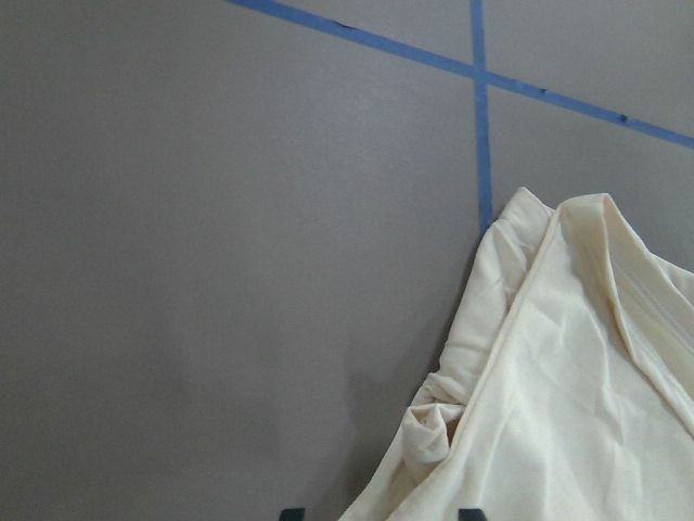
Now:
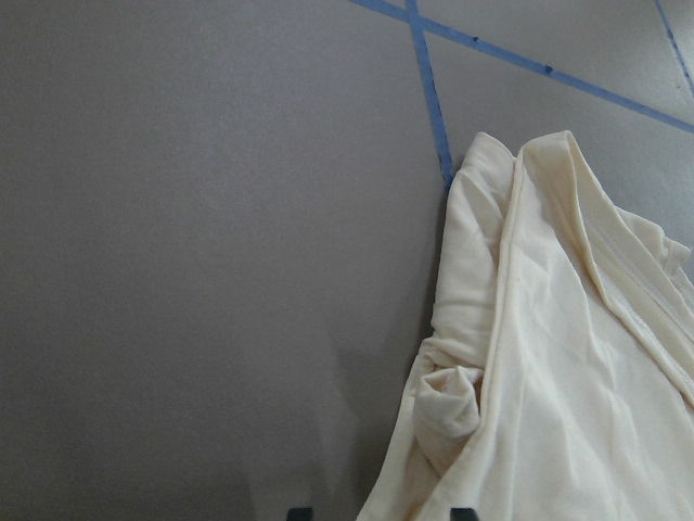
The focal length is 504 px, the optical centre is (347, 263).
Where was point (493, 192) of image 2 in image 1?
[523, 246]
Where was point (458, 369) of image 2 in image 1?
[436, 406]
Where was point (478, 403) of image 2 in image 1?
[450, 437]
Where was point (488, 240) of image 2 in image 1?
[509, 290]
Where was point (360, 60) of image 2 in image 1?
[415, 117]
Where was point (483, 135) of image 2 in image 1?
[523, 190]
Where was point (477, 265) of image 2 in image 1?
[489, 314]
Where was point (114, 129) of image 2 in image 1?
[196, 182]
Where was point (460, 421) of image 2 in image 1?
[430, 450]
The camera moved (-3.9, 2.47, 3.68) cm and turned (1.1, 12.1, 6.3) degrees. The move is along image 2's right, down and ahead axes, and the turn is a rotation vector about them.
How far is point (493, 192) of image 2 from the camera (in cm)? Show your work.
Same point in image 1: (523, 246)
Lens distortion: small
With the camera's turn undone = (523, 246) rotated by (-1.1, -12.1, -6.3) degrees = (408, 244)
Disparity in x = 408 - 493 = -85 px
Pixels from centre = 408 - 347 = 61 px
Depth = (focal length · move right - pixels from centre · move ahead) / disparity = (504 · (-3.9) - 61 · 3.68) / (-85) = (-1965.6 - 224.48) / (-85) = -2190.08 / (-85) = 25.8 cm
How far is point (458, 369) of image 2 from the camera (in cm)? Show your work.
Same point in image 1: (436, 406)
Lens distortion: small
With the camera's turn undone = (436, 406) rotated by (-1.1, -12.1, -6.3) degrees = (344, 409)
Disparity in x = 344 - 458 = -114 px
Pixels from centre = 344 - 347 = -3 px
Depth = (focal length · move right - pixels from centre · move ahead) / disparity = (504 · (-3.9) - (-3) · 3.68) / (-114) = (-1965.6 - (-11.04)) / (-114) = -1954.56 / (-114) = 17.1 cm
